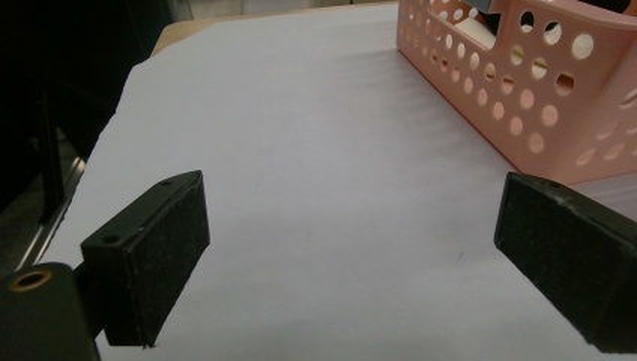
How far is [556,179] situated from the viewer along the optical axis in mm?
182

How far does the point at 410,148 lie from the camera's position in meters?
0.219

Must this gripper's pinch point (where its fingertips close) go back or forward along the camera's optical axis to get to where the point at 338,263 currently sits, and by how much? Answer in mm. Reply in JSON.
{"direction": "forward", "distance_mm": 45}

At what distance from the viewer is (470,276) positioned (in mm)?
150

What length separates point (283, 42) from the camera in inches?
14.31

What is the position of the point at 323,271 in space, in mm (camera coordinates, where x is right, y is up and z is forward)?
(2, -43, 156)

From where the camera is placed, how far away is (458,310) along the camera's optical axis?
139 mm

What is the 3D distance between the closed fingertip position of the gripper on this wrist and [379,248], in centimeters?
6.0

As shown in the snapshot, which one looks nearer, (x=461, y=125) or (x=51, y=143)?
(x=461, y=125)

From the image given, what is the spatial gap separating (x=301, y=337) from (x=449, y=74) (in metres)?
0.215

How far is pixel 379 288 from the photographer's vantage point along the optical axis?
14.9 centimetres

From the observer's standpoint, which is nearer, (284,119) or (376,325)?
(376,325)

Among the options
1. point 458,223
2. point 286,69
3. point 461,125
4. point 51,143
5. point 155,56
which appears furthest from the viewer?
point 51,143

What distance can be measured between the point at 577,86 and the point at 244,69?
0.266 meters

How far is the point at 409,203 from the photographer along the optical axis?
0.602 feet

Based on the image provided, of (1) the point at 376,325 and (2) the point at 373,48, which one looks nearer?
(1) the point at 376,325

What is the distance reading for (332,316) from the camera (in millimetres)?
140

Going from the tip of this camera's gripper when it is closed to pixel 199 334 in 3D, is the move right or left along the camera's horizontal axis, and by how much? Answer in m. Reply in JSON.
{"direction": "left", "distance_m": 0.060}

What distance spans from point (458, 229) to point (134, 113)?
0.263 metres

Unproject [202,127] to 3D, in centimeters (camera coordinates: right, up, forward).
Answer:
(-9.0, 4.2, 25.2)

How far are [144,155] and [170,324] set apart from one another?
0.437 ft

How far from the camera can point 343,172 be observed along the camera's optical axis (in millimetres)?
206

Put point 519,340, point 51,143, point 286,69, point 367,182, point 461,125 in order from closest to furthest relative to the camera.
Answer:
point 519,340
point 367,182
point 461,125
point 286,69
point 51,143

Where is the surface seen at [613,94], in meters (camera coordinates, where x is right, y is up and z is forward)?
(0.132, 0.039, 0.145)

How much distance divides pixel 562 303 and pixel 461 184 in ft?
0.397

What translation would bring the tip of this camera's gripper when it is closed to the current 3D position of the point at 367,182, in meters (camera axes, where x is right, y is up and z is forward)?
(0.020, 0.006, 0.085)

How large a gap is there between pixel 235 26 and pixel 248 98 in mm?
192
